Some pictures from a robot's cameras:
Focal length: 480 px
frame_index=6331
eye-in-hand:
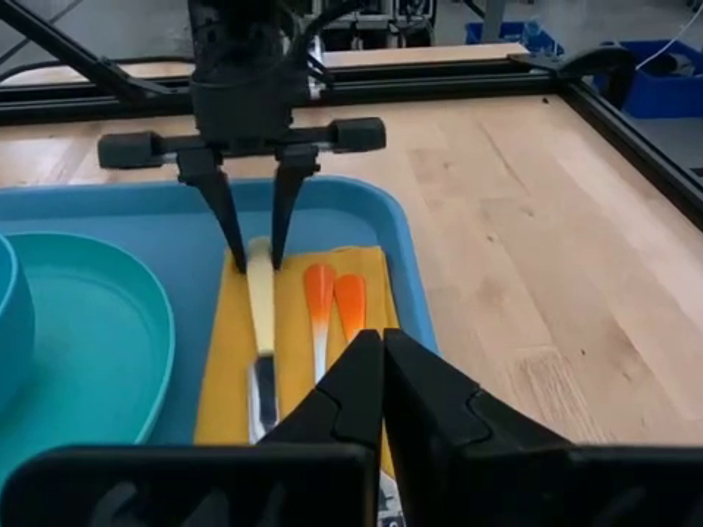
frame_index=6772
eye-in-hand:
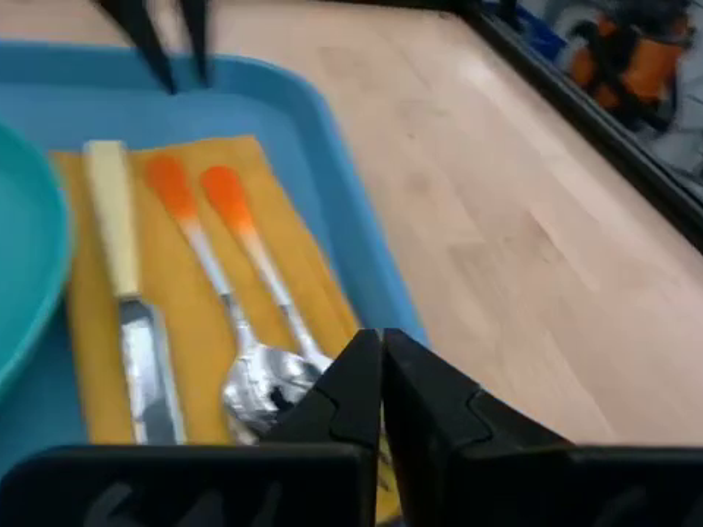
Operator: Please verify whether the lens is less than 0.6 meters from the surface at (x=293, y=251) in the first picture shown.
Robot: yep
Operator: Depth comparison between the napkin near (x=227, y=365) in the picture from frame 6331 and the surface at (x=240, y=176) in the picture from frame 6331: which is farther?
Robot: Of the napkin near (x=227, y=365) in the picture from frame 6331 and the surface at (x=240, y=176) in the picture from frame 6331, the more distant from the viewpoint is the surface at (x=240, y=176) in the picture from frame 6331.
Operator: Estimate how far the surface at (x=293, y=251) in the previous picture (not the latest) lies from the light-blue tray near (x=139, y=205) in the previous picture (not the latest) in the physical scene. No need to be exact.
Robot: The distance of the light-blue tray near (x=139, y=205) in the previous picture (not the latest) from the surface at (x=293, y=251) in the previous picture (not the latest) is about 0.14 meters.
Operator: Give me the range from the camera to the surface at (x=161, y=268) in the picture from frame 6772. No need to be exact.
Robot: The depth of the surface at (x=161, y=268) in the picture from frame 6772 is 0.22 meters.
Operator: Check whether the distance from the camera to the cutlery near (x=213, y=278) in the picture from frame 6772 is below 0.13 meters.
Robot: nope
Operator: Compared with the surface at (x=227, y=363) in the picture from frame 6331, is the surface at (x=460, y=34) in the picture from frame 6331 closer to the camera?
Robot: nope
